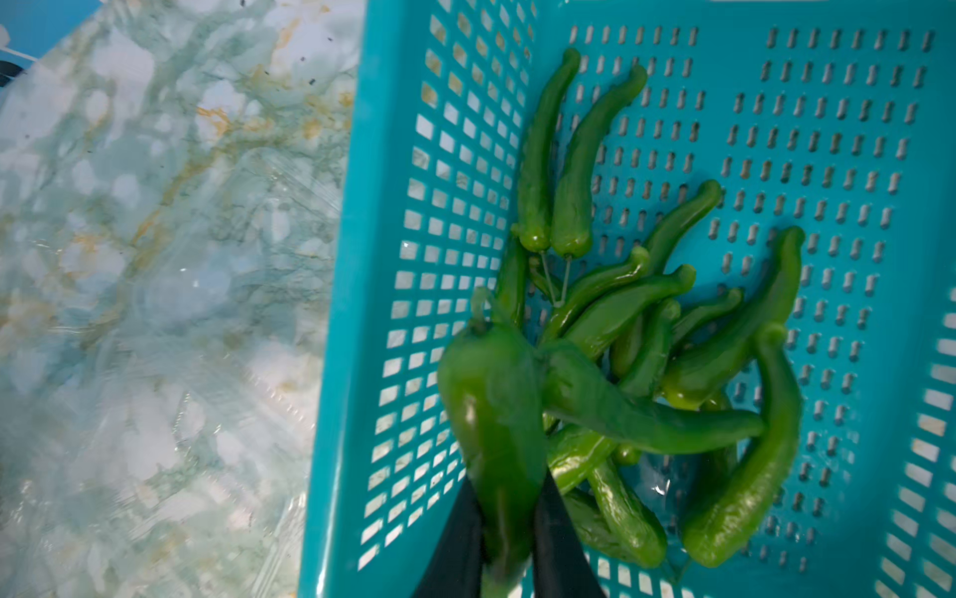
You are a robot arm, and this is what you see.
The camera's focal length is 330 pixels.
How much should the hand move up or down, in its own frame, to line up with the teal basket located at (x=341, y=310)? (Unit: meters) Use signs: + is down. -0.033
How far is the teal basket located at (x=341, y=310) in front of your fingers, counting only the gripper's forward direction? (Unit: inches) 1.4
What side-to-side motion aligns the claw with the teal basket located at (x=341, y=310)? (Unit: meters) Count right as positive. -0.052
